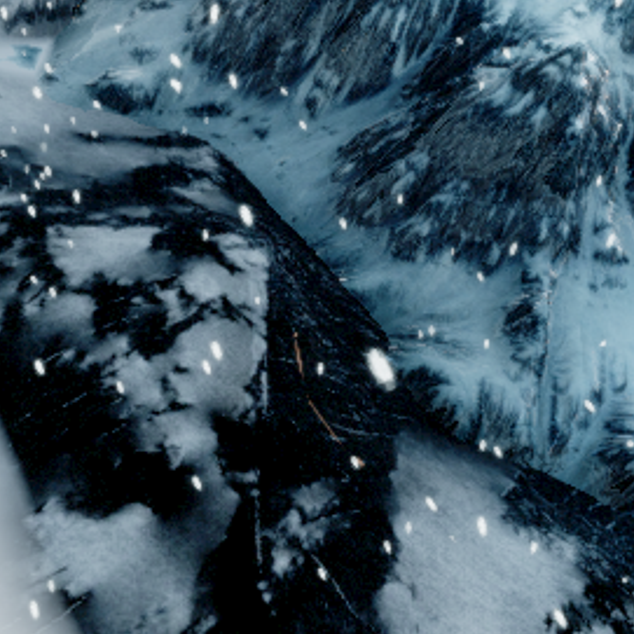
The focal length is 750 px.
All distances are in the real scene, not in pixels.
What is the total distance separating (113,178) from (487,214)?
457 centimetres

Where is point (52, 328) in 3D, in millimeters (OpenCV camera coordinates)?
(-2377, 104, 6559)

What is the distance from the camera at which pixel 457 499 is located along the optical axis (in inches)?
277

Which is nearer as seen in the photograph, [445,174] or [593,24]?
[445,174]

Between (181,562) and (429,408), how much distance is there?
3.51 metres

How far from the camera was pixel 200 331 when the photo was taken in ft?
21.6

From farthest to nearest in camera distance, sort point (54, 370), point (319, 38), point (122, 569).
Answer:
point (319, 38), point (54, 370), point (122, 569)

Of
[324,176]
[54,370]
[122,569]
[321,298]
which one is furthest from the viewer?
[324,176]

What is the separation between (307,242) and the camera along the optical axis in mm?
9701

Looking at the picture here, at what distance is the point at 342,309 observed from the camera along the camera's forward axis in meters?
8.09

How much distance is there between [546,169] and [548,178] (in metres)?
0.12

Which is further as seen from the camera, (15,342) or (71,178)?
(71,178)

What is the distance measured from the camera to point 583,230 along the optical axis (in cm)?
993

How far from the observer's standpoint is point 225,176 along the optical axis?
9.84 meters

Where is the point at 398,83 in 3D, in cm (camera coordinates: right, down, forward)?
(114, -334, 1078)

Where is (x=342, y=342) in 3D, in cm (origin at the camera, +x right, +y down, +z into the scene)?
(24, 26, 769)

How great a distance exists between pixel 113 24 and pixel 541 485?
9.25m

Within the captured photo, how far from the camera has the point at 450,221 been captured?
935 cm

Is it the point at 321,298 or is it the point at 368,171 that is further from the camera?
the point at 368,171

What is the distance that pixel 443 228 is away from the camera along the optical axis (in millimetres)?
9357

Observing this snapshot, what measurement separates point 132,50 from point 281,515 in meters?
8.20

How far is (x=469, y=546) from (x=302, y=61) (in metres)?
7.36

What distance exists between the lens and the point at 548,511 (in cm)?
743
